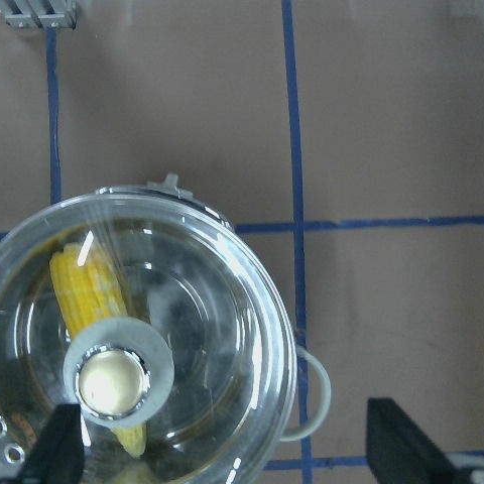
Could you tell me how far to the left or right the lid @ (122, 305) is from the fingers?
6.6 centimetres left, more or less.

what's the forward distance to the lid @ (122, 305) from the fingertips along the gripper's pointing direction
Approx. 22.8 centimetres.

